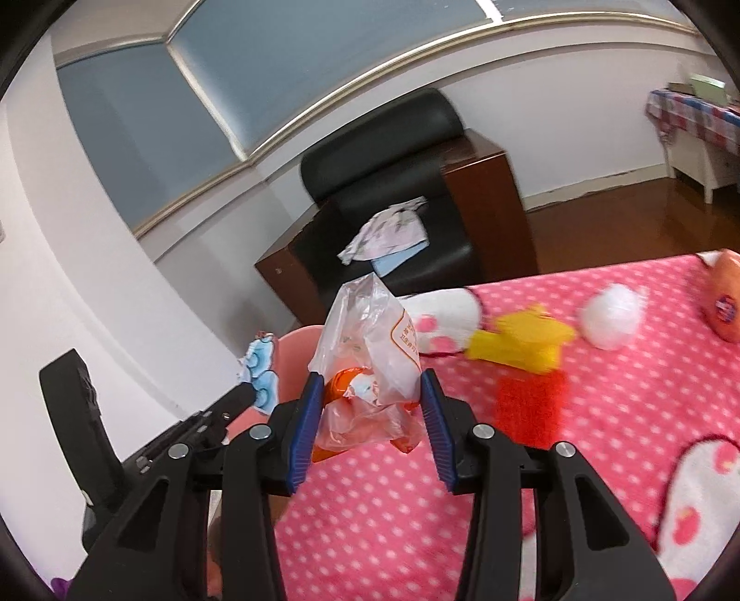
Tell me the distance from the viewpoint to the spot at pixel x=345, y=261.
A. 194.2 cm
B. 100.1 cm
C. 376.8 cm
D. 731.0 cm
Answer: B
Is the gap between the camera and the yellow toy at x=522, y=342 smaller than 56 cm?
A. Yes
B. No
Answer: A
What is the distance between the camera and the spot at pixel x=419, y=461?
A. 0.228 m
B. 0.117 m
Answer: A
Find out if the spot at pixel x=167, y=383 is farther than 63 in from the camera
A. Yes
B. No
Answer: B
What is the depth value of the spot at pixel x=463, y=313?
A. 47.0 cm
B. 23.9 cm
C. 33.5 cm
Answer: C
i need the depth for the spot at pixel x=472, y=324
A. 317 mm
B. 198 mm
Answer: A
